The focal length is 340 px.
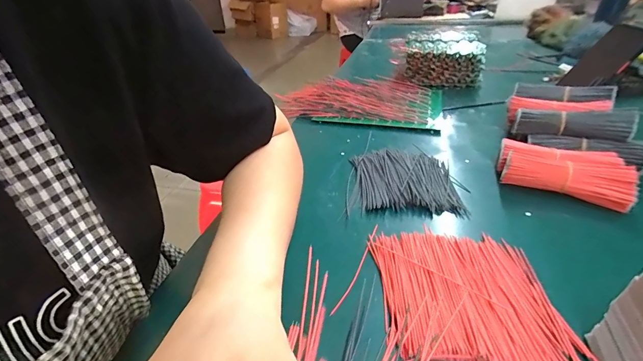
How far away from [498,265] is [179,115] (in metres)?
0.280

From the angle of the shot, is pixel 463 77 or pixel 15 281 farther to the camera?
pixel 463 77

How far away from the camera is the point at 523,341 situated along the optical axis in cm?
23.6

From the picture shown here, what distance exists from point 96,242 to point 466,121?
1.770ft

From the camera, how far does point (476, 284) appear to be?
27.3 centimetres

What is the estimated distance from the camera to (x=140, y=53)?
0.180 m

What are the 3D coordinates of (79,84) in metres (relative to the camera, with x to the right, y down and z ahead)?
(-0.127, -0.050, 0.173)

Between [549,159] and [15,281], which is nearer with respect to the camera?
[15,281]

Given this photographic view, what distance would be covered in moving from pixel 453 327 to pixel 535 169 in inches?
8.87

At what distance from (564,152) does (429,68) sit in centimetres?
35.3

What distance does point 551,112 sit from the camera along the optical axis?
0.445m

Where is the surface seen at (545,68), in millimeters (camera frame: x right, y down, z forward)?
(500, -250, 757)

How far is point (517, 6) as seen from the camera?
1.431 m

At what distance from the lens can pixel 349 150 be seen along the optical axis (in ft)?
1.583

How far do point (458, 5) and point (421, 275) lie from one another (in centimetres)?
156.6

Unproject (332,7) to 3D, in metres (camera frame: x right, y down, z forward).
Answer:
(0.064, -1.041, 2.011)

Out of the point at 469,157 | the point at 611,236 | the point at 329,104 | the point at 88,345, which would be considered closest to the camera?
the point at 88,345

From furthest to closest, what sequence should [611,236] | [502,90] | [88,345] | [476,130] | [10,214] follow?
1. [502,90]
2. [476,130]
3. [611,236]
4. [88,345]
5. [10,214]

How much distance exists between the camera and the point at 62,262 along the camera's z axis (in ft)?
0.499

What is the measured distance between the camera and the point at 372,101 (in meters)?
0.622

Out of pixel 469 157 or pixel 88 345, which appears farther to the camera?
pixel 469 157

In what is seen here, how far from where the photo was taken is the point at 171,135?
22.0 centimetres

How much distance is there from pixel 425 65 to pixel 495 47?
1.258 feet
